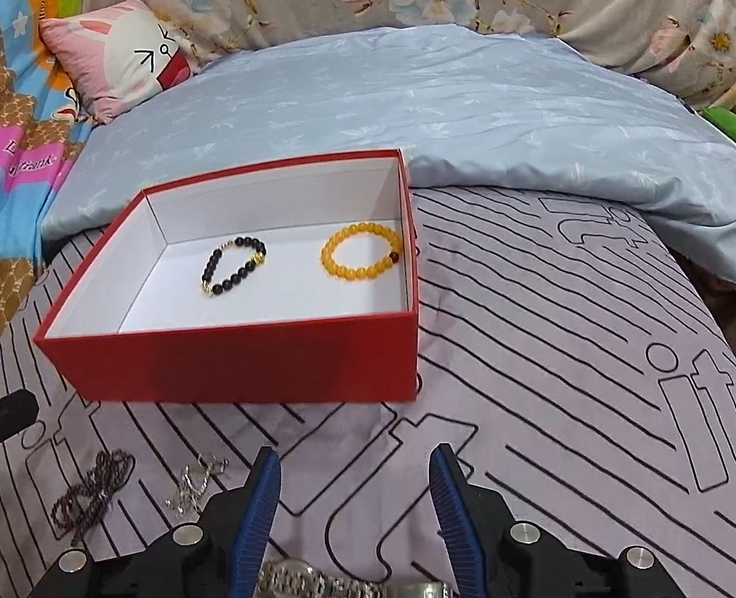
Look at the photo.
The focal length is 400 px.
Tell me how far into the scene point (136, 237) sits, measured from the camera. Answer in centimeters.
Close to 31 cm.
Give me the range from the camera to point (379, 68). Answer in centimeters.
68 cm.
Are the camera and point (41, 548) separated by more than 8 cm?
yes
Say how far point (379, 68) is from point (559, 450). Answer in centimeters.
Around 72 cm, point to point.
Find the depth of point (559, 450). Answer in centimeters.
18 cm from the camera.
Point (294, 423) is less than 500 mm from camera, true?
yes
